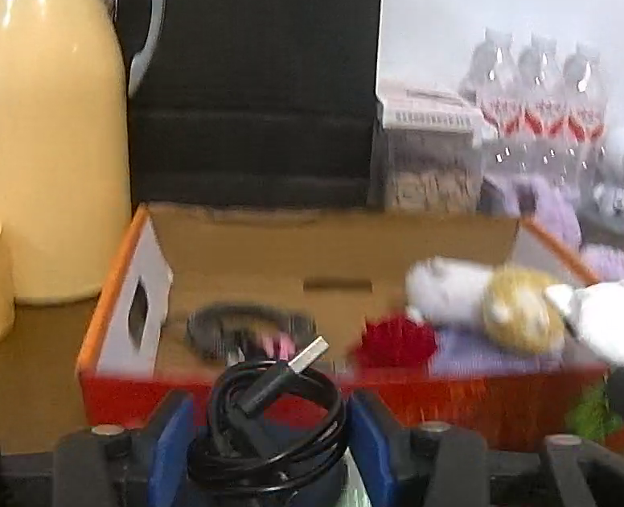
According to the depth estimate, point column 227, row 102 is 56.5 centimetres from the camera.
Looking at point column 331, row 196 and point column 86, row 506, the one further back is point column 331, row 196.
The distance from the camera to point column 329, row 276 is 50.9 centimetres.
